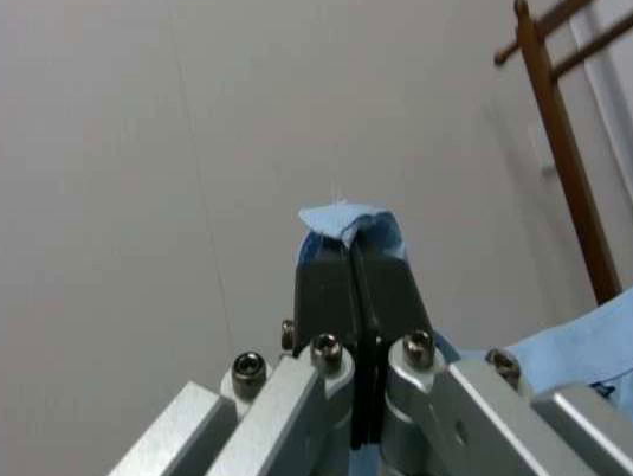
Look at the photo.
| farther target (the surface at (617,8), the surface at (105,230)) | surface at (617,8) |
| farther target (the surface at (353,21), the surface at (278,216)) | surface at (353,21) |
| farther target (the surface at (622,249), the surface at (459,261)) | surface at (622,249) |
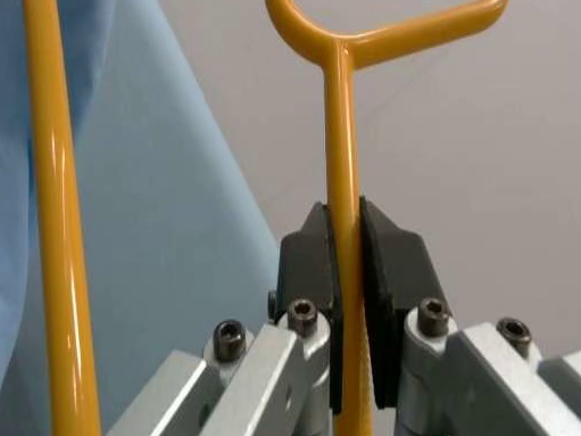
| farther target (the surface at (233,30), the surface at (147,145)) | surface at (233,30) |
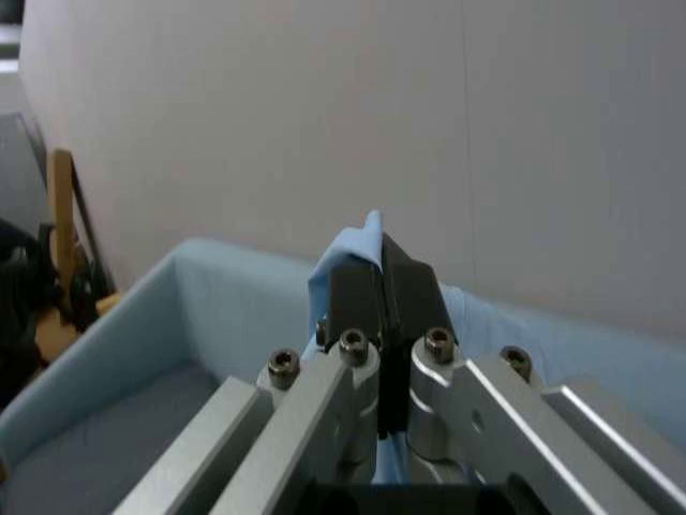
| farther target (the surface at (415,230), the surface at (596,122)) | surface at (415,230) |
